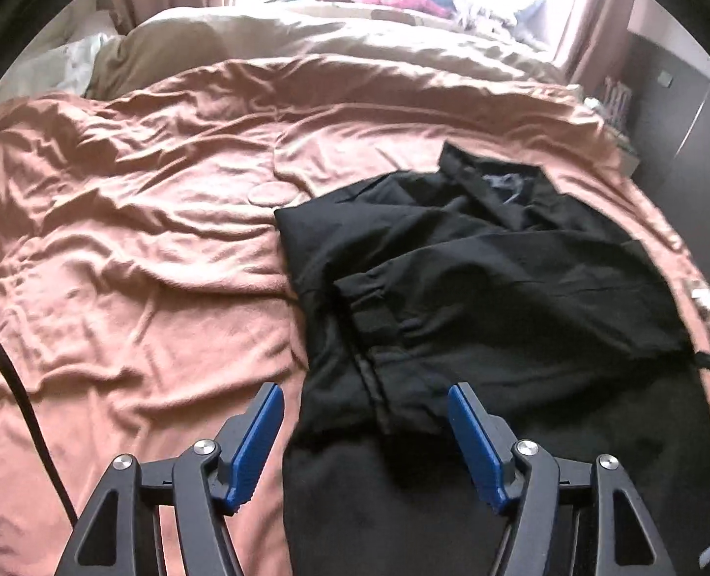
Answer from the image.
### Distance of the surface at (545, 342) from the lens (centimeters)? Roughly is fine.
Around 18 cm.

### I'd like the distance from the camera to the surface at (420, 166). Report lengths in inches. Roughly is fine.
Its depth is about 14 in.

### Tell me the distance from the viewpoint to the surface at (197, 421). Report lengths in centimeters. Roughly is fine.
16 cm from the camera.

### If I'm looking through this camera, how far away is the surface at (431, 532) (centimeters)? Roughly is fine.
12 cm.

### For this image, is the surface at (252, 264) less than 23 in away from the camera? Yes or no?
Yes.

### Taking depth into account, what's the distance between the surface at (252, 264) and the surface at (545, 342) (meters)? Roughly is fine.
Looks like 0.24 m.

